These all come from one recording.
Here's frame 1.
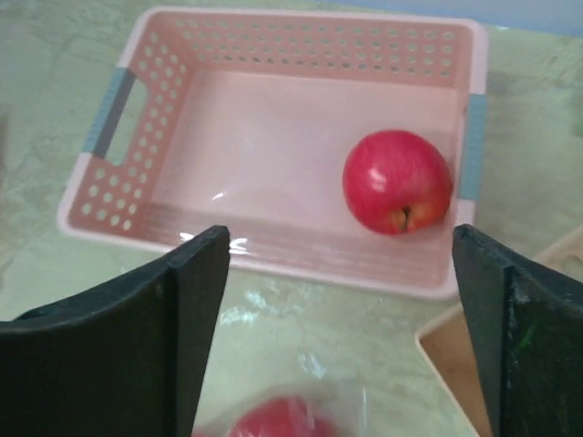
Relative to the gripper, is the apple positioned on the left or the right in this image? right
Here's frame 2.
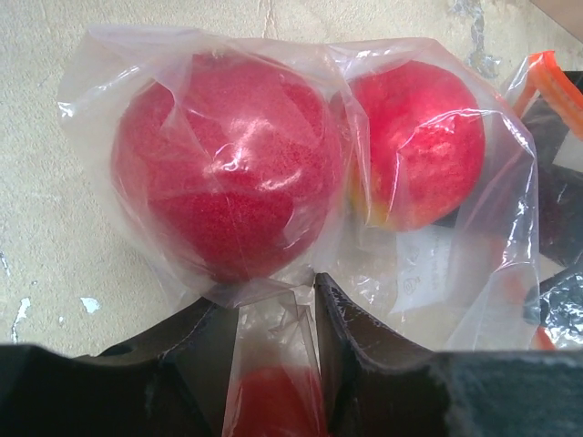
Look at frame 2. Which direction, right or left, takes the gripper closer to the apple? right
